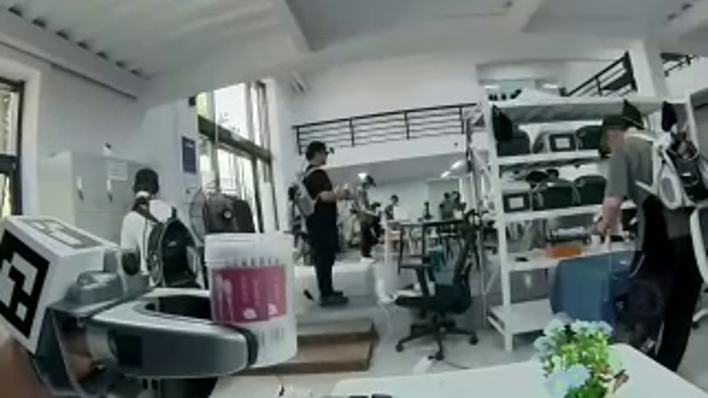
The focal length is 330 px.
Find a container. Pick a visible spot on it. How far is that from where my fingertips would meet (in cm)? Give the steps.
Where the fingertips would meet: pixel (358, 388), depth ≈ 10.7 cm
Container: pixel (249, 297), depth ≈ 17.9 cm
Forward = object depth − fingertip depth = 17.9 − 10.7 = 7.2 cm
Right of the fingertips ≈ -6.7 cm
Down from the fingertips ≈ -1.6 cm
Distance = √(forward² + right² + down²) = √(7.2² + (-6.7)² + (-1.6)²) = 10.0 cm
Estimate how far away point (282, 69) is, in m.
2.859
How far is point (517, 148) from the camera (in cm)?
233.0
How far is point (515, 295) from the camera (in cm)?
313.4
